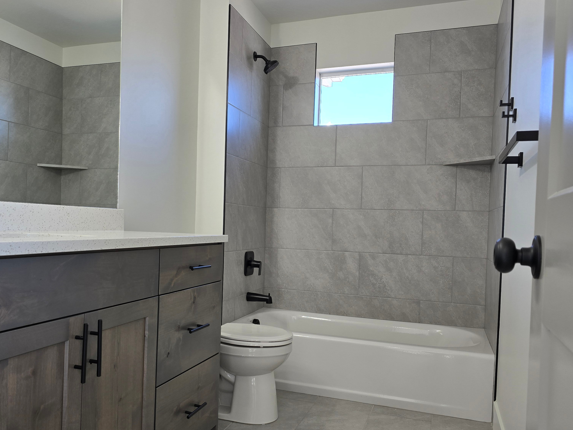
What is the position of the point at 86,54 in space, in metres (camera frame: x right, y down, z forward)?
(-0.87, -0.70, 2.16)

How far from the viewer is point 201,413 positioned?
2007 mm

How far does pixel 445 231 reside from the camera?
3552mm

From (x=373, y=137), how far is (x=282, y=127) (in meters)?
0.70

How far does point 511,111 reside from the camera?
2.51 m

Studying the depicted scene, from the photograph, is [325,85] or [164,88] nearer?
[164,88]

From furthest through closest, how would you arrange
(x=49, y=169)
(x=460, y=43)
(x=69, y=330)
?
(x=460, y=43) → (x=49, y=169) → (x=69, y=330)

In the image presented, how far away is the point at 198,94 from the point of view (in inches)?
127

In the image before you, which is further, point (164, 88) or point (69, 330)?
point (164, 88)

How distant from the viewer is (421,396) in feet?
9.32

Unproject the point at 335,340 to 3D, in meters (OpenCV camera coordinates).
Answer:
(0.29, 0.76, 3.04)

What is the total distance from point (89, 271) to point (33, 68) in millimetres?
1004

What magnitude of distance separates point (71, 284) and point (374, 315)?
2.74 meters

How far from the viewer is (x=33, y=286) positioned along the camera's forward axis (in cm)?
114

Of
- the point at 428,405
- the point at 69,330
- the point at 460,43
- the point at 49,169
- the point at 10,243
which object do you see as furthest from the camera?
the point at 460,43

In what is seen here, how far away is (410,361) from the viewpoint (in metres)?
2.88

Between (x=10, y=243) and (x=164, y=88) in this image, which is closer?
(x=10, y=243)

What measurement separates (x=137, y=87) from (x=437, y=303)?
242 centimetres

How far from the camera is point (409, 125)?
3623 mm

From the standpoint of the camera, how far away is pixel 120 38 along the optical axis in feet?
7.91

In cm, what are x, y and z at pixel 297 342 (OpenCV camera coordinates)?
(6, 79, 309)

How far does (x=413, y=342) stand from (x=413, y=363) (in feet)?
1.94

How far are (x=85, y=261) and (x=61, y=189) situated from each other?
32.4 inches
